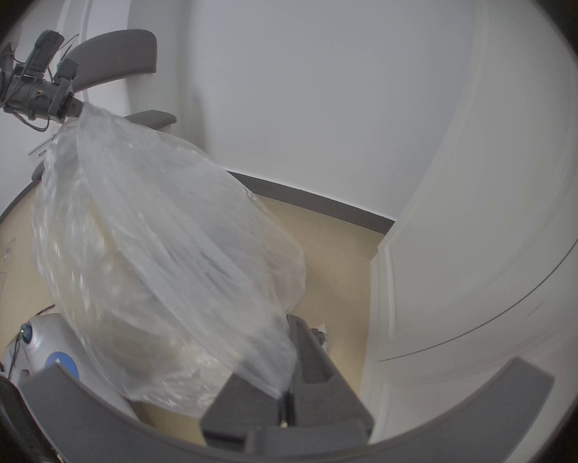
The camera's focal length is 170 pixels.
Operator: How far back from the lens is the spot at x=369, y=218? Roughly is fine.
Robot: 75 cm
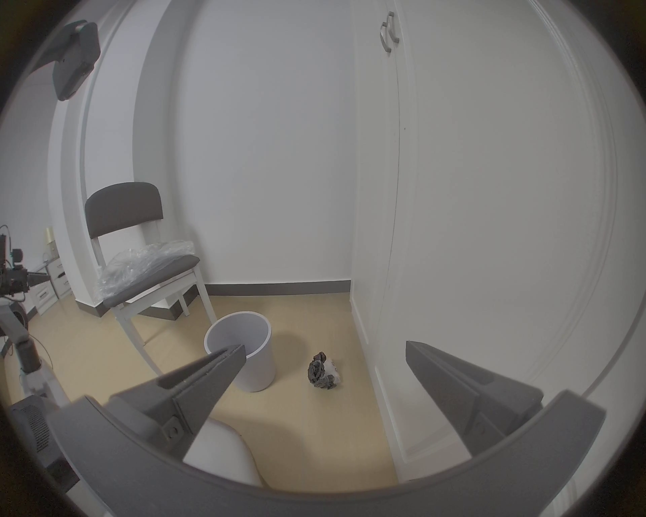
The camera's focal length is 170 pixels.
Operator: How far back from the lens is the spot at x=337, y=319? Roughly is fine.
Robot: 91 cm
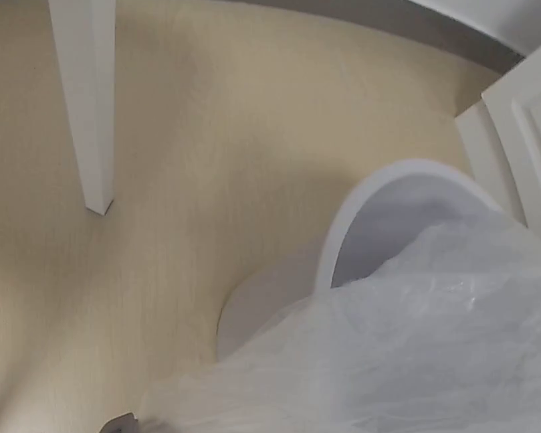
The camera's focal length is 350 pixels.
Operator: How far back from the lens is the spot at x=279, y=147? Roughly is fine.
Robot: 51 cm
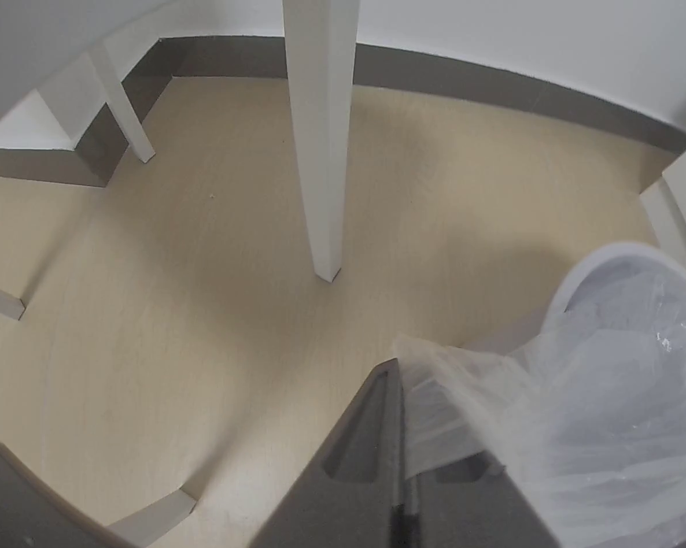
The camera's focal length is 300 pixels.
Operator: How far back from the lens is the spot at x=501, y=122? Roughly is fine.
Robot: 51 cm
